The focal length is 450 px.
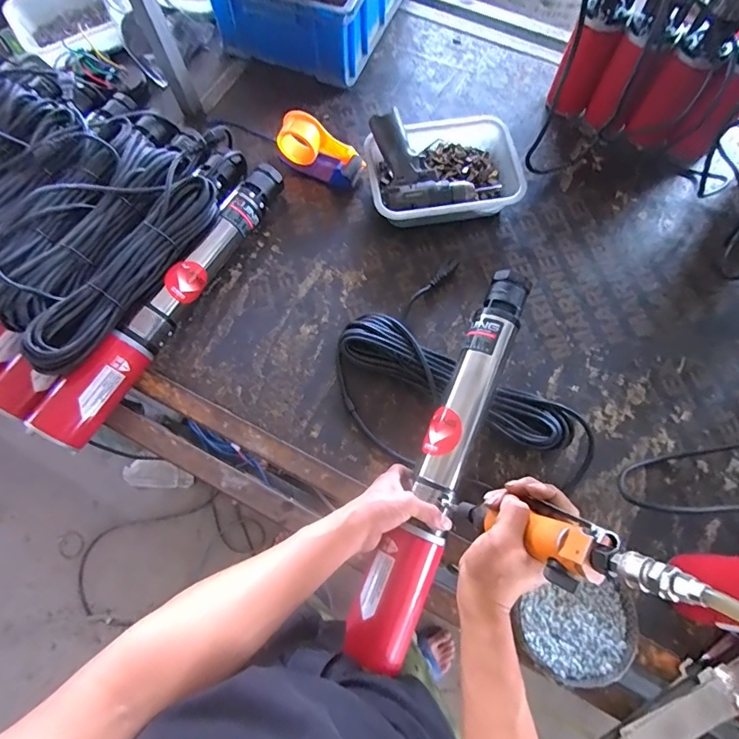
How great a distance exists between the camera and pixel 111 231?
0.658 meters

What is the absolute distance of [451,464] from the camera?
0.564m

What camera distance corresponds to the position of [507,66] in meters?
0.933

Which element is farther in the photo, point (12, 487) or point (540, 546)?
point (12, 487)

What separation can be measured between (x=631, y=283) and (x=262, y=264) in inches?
24.01

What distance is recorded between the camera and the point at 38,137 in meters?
0.686

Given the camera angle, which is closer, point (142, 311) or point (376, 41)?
point (142, 311)

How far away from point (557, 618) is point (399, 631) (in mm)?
201

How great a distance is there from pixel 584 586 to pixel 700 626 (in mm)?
159

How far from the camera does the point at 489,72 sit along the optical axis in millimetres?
925

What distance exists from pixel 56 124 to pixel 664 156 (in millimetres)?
996

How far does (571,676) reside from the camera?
0.532m

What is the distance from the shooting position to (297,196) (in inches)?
30.84

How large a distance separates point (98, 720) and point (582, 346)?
0.702 metres

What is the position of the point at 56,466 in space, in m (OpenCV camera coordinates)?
(-0.958, 0.298, 1.376)

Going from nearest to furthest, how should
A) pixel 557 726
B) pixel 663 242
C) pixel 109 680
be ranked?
pixel 109 680, pixel 663 242, pixel 557 726

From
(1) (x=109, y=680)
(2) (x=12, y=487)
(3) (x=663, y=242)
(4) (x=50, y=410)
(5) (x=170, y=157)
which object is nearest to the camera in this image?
(1) (x=109, y=680)

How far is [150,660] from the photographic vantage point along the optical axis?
0.320m

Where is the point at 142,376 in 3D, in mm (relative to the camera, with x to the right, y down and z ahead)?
(-343, 11, 677)

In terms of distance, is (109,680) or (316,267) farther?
(316,267)

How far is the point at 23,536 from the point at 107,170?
4.097 feet

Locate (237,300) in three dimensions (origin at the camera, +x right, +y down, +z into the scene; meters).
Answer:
(-0.214, -0.113, 0.730)

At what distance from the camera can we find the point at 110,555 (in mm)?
1400
